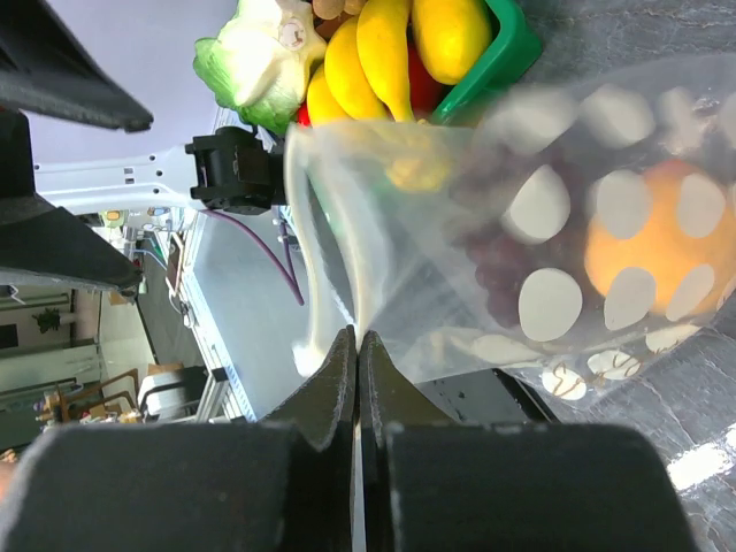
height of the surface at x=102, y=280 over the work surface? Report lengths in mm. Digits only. 298
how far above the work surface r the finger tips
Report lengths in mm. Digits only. 239
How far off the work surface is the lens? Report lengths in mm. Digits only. 331
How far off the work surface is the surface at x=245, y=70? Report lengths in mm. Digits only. 159
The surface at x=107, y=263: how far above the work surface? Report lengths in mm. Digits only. 294
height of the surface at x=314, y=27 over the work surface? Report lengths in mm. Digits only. 120
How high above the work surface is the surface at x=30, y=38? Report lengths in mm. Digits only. 316
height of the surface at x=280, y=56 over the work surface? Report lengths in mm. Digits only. 149
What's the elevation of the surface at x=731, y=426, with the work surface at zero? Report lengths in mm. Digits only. 0
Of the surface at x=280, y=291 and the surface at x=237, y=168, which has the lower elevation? surface at x=280, y=291
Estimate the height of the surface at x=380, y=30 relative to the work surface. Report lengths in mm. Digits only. 110
